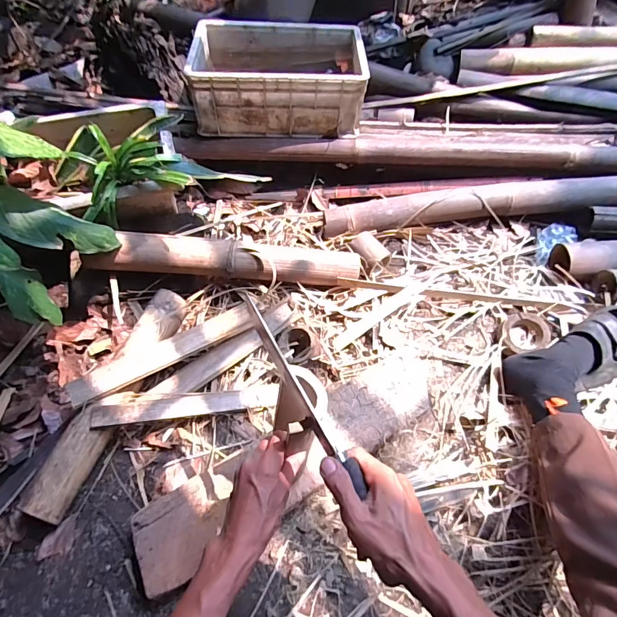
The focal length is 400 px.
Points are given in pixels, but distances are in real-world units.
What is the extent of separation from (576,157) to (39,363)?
4.273ft

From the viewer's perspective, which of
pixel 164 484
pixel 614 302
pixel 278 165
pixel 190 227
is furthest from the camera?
pixel 278 165

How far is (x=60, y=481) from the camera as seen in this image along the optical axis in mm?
644

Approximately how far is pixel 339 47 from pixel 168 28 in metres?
0.484

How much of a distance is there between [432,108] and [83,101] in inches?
36.02

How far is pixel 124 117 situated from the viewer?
0.883 meters

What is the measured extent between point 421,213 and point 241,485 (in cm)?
73.6

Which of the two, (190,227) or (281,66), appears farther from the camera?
(281,66)

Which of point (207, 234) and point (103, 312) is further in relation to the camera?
point (207, 234)

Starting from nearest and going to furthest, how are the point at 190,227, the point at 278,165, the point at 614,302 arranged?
the point at 614,302 → the point at 190,227 → the point at 278,165

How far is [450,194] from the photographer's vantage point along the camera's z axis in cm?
92.8

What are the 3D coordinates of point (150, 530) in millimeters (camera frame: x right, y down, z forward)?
(-238, 334, 601)

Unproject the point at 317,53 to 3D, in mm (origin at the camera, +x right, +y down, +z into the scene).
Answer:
(22, -671, 1053)

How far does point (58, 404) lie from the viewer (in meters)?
0.781

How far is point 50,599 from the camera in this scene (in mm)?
610

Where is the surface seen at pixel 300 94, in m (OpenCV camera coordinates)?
(-0.018, -0.484, 0.903)

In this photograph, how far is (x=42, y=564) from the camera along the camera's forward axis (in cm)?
63.4

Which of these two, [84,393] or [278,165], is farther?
[278,165]

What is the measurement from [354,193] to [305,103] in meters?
0.239

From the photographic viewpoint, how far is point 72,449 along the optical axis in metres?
0.665

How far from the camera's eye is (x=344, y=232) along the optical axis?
0.942 metres

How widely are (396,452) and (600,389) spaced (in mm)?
406

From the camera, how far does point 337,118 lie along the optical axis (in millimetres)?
951
